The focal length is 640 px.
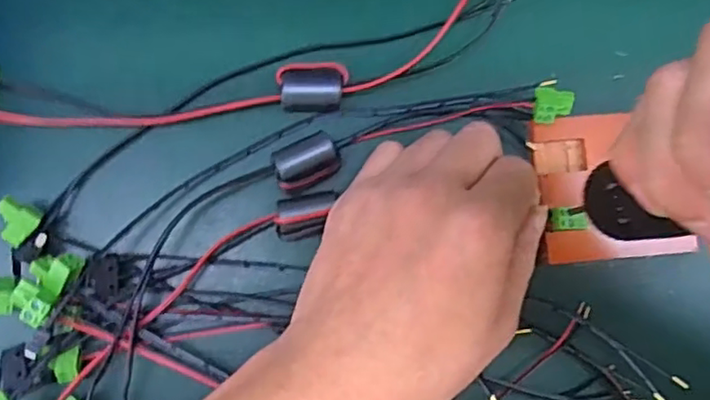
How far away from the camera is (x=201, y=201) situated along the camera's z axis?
0.306 m

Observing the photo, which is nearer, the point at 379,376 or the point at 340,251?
the point at 379,376

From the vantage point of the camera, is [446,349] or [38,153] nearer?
[446,349]

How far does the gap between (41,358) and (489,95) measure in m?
0.238

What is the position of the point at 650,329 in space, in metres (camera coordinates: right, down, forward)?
(0.157, 0.069, 0.343)

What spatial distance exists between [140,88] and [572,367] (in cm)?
24.9

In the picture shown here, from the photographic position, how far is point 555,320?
12.34 inches

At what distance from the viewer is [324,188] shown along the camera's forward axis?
1.013 ft

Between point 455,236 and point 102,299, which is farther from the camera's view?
point 102,299

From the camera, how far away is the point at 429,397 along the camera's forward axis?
0.246 metres

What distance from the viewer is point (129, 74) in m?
0.314

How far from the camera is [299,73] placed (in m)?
0.310

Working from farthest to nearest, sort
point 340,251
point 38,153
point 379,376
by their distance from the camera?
point 38,153 → point 340,251 → point 379,376

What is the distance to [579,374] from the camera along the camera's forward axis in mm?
311

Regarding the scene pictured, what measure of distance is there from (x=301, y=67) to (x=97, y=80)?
0.326 feet

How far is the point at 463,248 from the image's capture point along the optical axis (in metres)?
0.241

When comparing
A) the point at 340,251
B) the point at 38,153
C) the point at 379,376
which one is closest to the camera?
the point at 379,376

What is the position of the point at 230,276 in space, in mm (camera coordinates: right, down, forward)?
(-60, 37, 313)

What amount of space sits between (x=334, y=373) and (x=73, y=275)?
5.07 inches

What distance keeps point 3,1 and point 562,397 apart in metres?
0.331

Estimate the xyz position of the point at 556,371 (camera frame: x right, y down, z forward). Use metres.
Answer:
(0.097, 0.082, 0.311)

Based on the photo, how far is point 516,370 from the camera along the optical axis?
1.018 feet

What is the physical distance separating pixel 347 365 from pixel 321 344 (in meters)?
0.015
